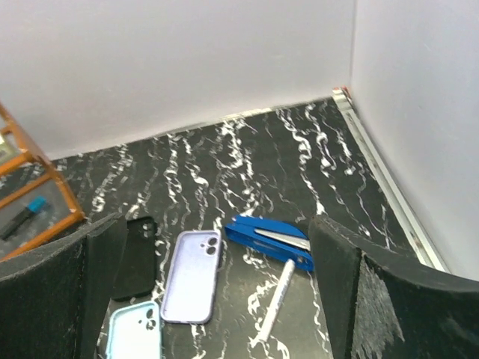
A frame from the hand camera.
What is the length of the lilac case near <187, 302> at its widest or tallest, whichever is longer? Reply in plain English.
Roughly 15.2cm at its longest.
Distance of the lilac case near <187, 302> relative to the phone near <134, 336>? Reply in plain English.
Looks like 8.8cm.
